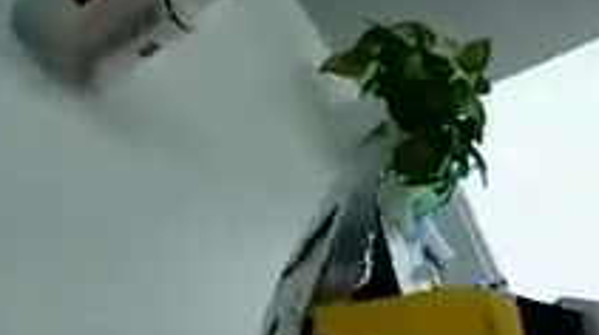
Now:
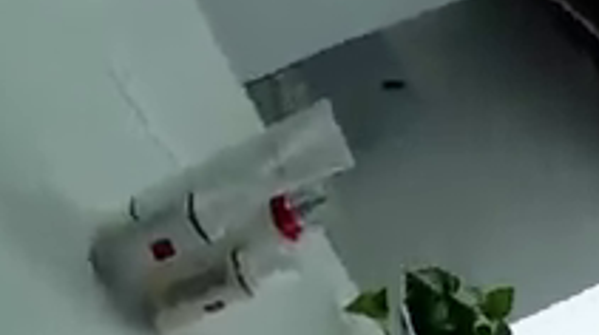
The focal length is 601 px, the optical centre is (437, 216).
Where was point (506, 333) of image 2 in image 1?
[485, 87]
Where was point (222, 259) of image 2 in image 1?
out of view
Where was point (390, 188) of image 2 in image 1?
out of view
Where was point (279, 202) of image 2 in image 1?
out of view
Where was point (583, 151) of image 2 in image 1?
out of view
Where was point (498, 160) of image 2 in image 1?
out of view
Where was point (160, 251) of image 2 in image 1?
out of view
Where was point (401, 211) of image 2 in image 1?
out of view
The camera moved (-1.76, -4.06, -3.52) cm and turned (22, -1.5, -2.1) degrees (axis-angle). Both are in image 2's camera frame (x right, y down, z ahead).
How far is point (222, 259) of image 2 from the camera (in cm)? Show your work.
In image 1: out of view, so can't triangulate
Estimated depth ≈ 40.0 cm
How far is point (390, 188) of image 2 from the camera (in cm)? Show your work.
In image 1: out of view, so can't triangulate
Estimated depth ≈ 319.5 cm
